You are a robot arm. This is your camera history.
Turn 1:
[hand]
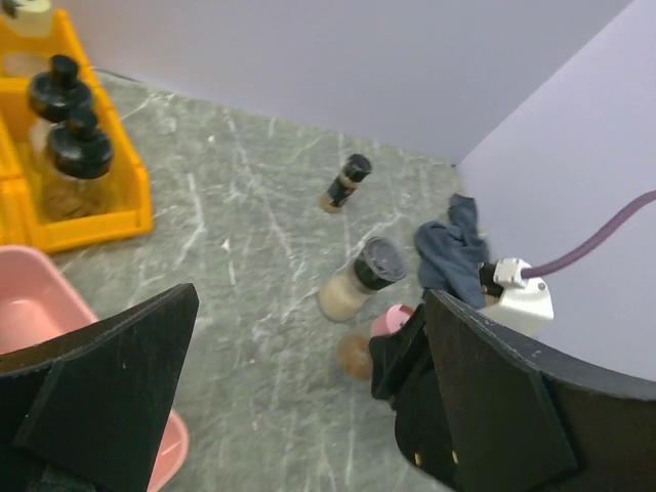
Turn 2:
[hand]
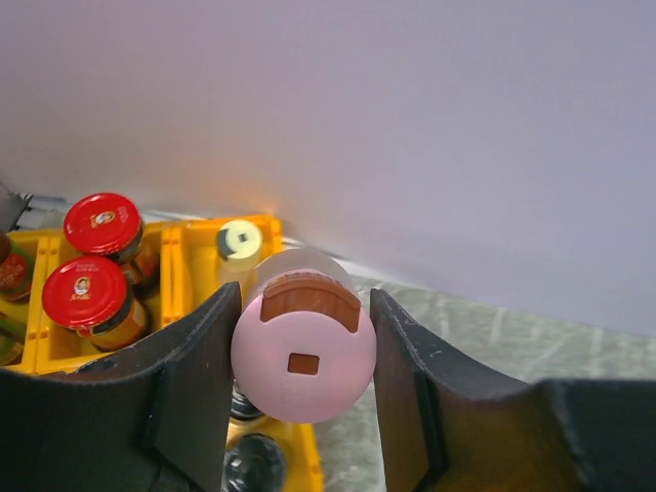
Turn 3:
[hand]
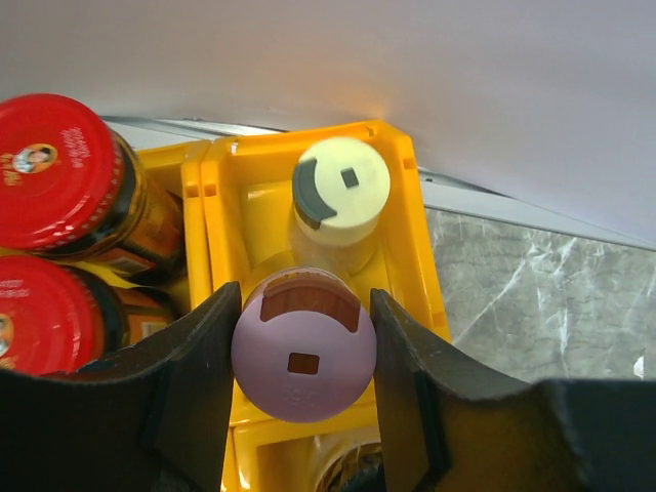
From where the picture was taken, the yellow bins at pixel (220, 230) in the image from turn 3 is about 8.5 inches away.
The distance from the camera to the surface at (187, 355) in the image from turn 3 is 3.3 inches.
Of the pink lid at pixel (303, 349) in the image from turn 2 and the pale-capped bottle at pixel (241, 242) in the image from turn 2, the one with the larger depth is the pale-capped bottle.
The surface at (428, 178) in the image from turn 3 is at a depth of 11.9 inches.
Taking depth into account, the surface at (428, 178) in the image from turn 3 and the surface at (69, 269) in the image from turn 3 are 9.4 inches apart.
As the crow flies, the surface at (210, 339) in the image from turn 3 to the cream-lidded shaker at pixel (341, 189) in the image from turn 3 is 4.3 inches.
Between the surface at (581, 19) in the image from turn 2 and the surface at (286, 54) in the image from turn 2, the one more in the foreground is the surface at (581, 19) in the image from turn 2.
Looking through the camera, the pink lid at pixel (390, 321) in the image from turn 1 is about 16.1 inches away.
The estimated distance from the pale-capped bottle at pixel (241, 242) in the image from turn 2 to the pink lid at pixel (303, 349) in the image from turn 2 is 12.3 inches.
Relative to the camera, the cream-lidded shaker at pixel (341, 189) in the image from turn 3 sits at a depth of 7.5 inches.
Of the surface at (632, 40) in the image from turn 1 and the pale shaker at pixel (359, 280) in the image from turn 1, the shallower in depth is the pale shaker at pixel (359, 280) in the image from turn 1.
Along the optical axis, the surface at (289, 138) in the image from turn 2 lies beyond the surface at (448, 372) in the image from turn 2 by 11.5 inches.
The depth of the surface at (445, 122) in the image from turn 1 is 34.4 inches.
